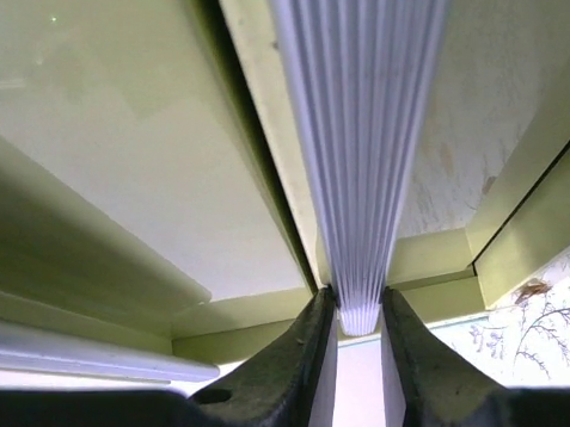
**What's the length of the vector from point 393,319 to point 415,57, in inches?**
2.5 inches

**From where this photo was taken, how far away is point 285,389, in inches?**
3.0 inches

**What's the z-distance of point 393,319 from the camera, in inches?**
4.4 inches

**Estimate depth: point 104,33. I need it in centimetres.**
7.4 centimetres

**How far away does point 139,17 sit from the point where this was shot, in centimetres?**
7.2 centimetres

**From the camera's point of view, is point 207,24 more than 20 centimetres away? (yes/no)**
No

